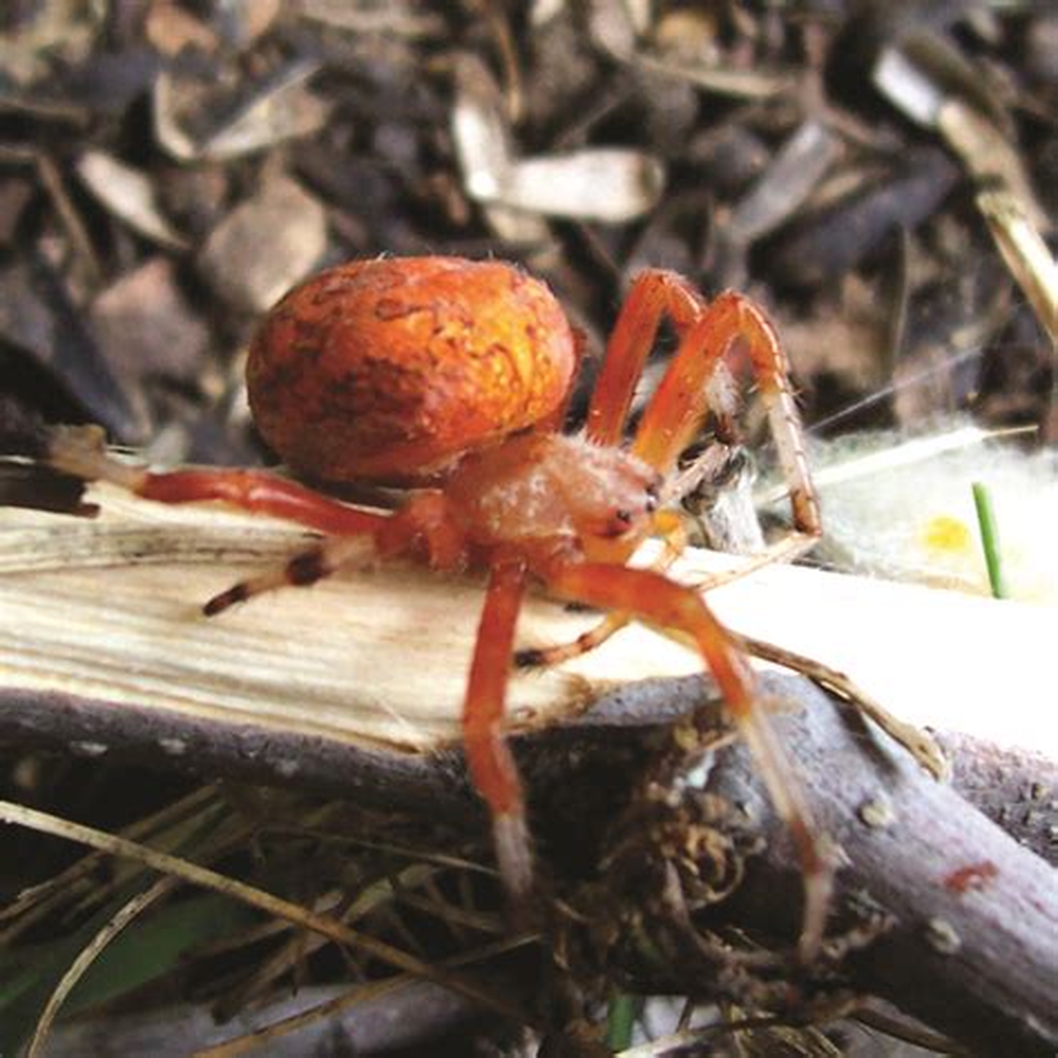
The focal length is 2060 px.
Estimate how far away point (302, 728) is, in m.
0.071
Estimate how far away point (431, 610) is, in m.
0.076
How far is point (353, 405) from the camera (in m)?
0.077
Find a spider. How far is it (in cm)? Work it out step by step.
Pixel: (505, 478)
Endpoints: (264, 324), (826, 847)
Size in the image = sqrt((826 - 264)^2 + (847 - 324)^2) = 768 px
True size: about 2.9 cm
Depth = focal length * true size / size in the image = 2060 * 2.9 / 768 = 7.8 cm
